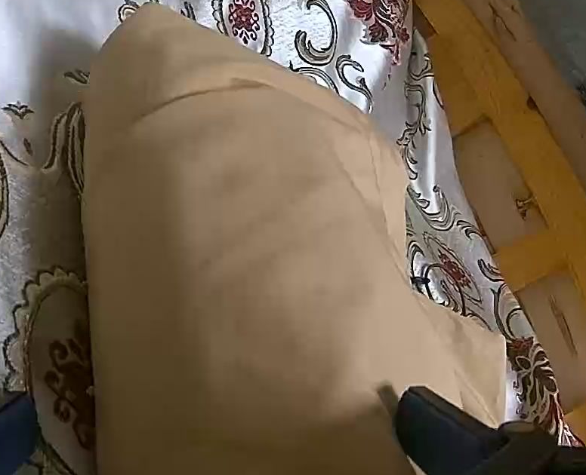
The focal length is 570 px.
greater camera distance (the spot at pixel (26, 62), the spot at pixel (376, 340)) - The spot at pixel (26, 62).
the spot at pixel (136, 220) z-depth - 15.5 cm.
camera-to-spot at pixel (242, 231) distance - 15.1 cm.
